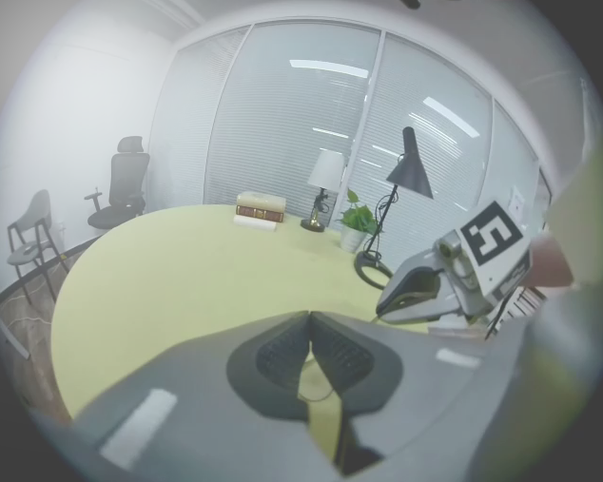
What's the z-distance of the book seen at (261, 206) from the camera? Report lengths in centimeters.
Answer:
63.2
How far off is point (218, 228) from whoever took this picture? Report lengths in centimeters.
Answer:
46.0
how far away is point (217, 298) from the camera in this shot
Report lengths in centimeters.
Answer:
21.7
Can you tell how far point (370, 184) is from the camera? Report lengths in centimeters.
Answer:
82.2
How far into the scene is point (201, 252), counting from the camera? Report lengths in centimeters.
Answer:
31.7
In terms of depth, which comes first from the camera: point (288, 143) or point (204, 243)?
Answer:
point (204, 243)
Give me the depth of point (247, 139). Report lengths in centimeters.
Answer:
86.2
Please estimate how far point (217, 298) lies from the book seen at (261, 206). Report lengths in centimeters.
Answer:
49.0
